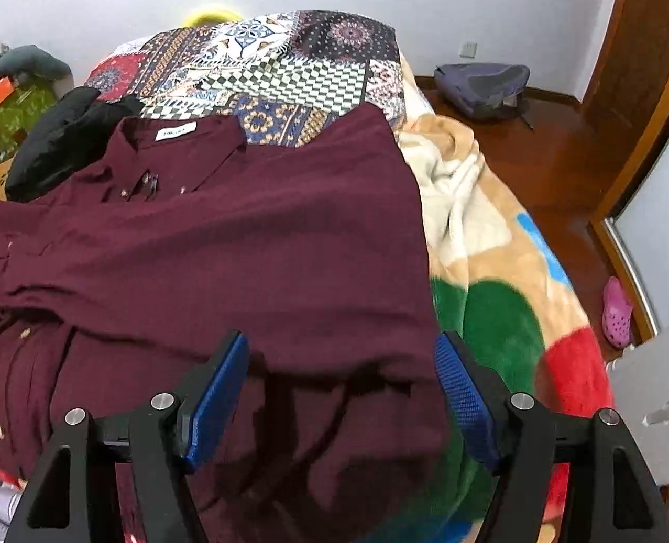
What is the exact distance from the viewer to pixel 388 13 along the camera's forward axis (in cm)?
113.3

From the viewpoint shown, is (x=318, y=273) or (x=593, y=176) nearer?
(x=318, y=273)

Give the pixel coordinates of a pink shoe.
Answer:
[616,313]

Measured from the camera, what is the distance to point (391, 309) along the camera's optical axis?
15.5 cm

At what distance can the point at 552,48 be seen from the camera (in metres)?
1.19

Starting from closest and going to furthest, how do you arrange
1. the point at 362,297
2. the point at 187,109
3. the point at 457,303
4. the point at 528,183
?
the point at 362,297, the point at 457,303, the point at 187,109, the point at 528,183

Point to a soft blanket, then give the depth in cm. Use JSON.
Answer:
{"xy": [501, 287], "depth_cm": 22.3}

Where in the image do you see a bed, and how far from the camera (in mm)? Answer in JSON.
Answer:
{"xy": [297, 62], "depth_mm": 544}

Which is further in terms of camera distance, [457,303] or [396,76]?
[396,76]

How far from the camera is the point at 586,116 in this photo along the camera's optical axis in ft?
4.47

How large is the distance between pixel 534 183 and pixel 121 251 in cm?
133.3

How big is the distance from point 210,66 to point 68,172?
359 mm

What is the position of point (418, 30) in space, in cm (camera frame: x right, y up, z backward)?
(40.9, 116.5, -120.9)

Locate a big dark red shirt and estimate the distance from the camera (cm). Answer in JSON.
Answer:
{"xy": [223, 245], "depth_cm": 18.2}

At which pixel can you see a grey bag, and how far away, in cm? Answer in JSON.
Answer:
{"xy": [483, 85], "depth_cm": 115.6}

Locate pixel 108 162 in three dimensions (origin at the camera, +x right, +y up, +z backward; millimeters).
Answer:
(-296, 139, -329)

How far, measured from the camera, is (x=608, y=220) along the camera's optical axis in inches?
32.96

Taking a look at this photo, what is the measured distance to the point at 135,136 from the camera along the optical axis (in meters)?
0.36

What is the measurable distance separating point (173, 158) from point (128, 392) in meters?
0.32

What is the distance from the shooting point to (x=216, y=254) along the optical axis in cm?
18.0

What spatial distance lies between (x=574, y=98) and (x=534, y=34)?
582 millimetres

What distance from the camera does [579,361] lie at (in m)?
0.18
